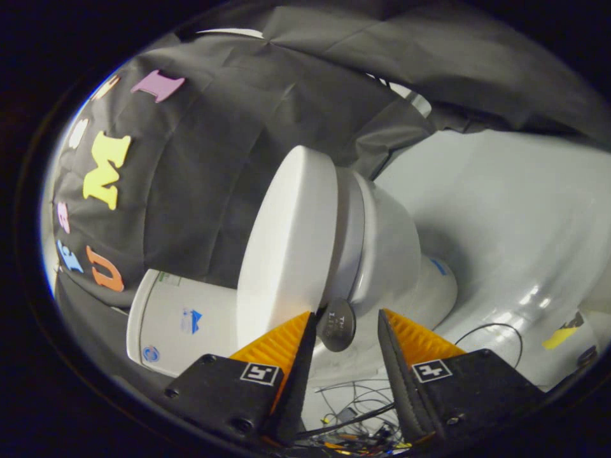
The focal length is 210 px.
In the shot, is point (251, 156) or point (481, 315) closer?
point (481, 315)

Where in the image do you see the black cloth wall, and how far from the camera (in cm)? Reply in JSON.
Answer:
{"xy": [220, 146], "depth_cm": 76.2}

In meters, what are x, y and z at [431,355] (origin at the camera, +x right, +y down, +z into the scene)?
(0.060, 0.077, 0.071)

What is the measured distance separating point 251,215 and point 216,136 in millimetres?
468

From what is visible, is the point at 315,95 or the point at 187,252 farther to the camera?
the point at 187,252

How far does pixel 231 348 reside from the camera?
39.1 centimetres

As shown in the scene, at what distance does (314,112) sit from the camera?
722 mm

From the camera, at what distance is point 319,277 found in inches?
6.15

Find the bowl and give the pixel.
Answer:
(389, 254)

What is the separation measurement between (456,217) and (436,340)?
0.48 metres

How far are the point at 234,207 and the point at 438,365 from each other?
0.99 m

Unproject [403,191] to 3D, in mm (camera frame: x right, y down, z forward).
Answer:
(361, -167, 697)

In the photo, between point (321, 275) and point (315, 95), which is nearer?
point (321, 275)

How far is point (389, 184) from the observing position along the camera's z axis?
2.657 ft

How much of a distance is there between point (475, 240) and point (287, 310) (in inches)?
17.47

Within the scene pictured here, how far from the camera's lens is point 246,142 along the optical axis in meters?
0.78

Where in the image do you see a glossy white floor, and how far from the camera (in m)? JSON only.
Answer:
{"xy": [507, 222], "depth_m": 0.274}

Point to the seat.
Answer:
(349, 235)

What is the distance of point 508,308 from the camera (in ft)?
0.65

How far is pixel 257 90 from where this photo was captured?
2.064ft

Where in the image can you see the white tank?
(179, 318)

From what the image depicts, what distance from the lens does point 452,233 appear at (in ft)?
1.37
